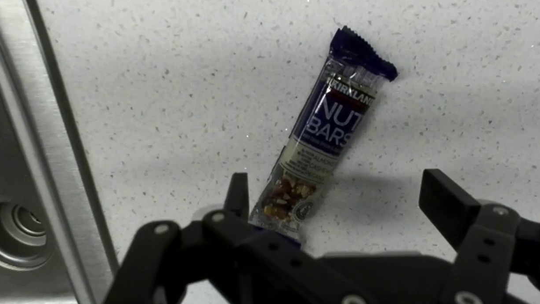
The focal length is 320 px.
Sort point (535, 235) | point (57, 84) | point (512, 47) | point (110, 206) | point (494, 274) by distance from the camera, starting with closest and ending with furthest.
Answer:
point (494, 274) < point (535, 235) < point (512, 47) < point (57, 84) < point (110, 206)

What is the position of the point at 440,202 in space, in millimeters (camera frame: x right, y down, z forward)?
(75, 22, 139)

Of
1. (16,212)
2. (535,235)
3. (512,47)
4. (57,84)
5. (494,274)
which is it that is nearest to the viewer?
(494,274)

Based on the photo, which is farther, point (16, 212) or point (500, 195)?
point (16, 212)

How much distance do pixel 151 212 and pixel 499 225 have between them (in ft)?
0.746

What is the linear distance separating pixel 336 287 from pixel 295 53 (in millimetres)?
164

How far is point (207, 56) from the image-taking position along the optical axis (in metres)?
0.211

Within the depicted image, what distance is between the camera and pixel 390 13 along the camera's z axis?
196mm

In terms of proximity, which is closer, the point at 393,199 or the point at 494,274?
the point at 494,274

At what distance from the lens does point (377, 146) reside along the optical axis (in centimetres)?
22.6

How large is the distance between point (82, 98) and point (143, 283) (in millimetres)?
187

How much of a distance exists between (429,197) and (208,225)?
10.5 cm

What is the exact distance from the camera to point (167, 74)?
216 mm

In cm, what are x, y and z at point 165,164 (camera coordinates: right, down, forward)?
(-7.8, 0.9, 24.0)

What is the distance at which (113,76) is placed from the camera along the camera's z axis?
218 mm

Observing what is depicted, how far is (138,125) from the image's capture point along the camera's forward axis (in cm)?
23.0

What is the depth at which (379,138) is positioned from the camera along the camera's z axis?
224 mm

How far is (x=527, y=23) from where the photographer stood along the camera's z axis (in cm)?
19.4

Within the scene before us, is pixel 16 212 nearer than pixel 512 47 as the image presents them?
No

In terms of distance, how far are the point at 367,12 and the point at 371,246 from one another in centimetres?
17.3

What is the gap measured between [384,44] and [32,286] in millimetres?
538

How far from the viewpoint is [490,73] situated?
0.673ft

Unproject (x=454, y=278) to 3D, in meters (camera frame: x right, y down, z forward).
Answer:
(0.043, 0.029, 0.075)
